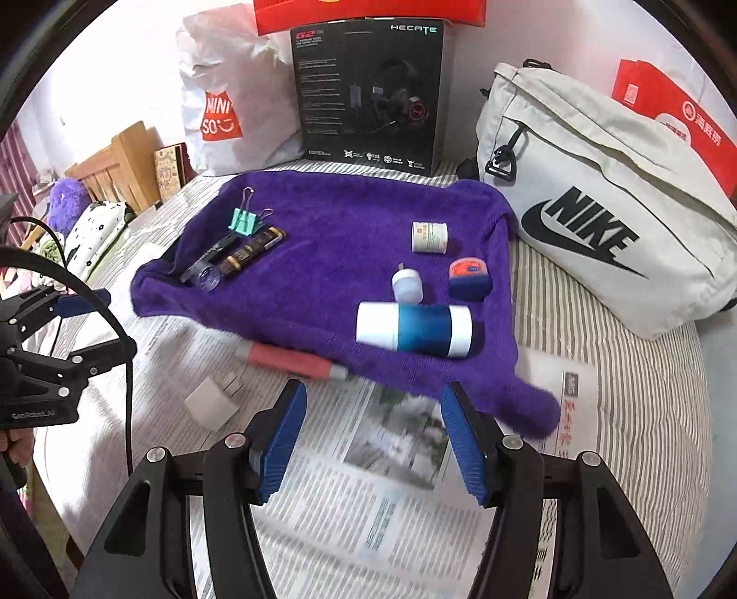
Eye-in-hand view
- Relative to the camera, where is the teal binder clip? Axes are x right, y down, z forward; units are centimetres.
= [-15.1, -10.5, 29.1]
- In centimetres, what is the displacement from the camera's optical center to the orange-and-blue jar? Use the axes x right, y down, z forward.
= [7.8, -2.9, 22.1]
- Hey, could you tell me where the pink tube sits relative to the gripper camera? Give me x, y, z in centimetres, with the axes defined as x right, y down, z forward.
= [-5.7, 3.3, 19.6]
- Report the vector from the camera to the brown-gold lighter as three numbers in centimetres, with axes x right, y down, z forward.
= [-12.3, -5.9, 26.2]
